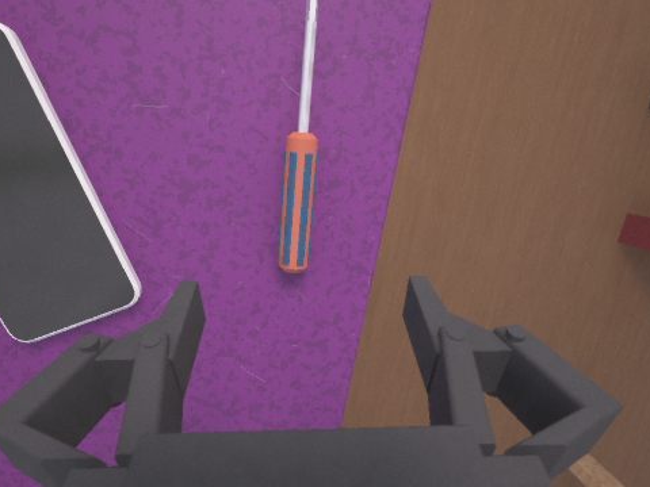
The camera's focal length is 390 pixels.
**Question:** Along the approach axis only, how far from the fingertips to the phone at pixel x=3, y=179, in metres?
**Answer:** ~0.085 m.

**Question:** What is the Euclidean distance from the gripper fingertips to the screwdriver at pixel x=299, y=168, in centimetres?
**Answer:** ~9.5 cm.

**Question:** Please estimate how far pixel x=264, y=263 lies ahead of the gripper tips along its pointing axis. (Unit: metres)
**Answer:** ~0.090 m.

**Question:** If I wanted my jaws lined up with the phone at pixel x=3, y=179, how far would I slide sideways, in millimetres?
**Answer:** Left 143 mm.

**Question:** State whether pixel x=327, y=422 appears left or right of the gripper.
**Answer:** Right.

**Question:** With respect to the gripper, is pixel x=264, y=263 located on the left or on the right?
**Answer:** Left.

